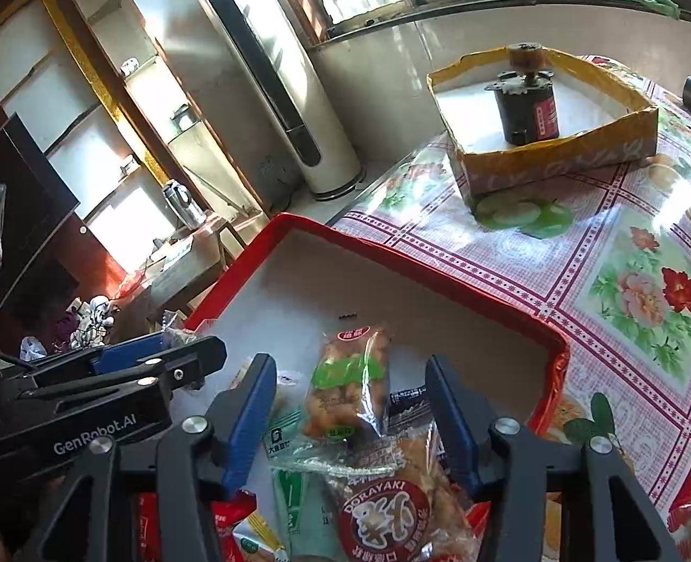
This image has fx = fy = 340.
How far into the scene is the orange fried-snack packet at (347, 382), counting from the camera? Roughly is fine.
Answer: 14 centimeters
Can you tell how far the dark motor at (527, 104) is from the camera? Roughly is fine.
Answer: 22 centimeters
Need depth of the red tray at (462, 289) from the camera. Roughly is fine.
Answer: 15 centimeters
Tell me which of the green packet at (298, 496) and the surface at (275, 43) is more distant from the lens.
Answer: The surface at (275, 43)
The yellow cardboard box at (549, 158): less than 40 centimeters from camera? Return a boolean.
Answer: True
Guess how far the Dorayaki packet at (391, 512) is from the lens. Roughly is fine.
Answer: 9 centimeters
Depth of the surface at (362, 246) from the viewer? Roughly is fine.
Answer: 19 centimeters
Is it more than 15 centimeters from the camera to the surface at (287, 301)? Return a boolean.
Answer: True
